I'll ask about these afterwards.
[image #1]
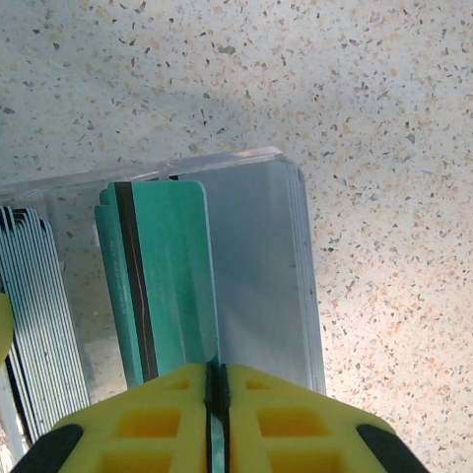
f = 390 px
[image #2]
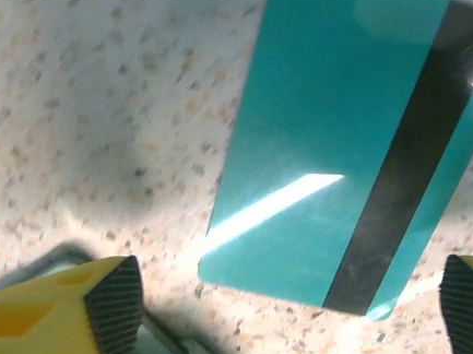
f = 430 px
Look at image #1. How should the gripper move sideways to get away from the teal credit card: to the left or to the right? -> Right.
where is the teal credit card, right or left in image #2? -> Right.
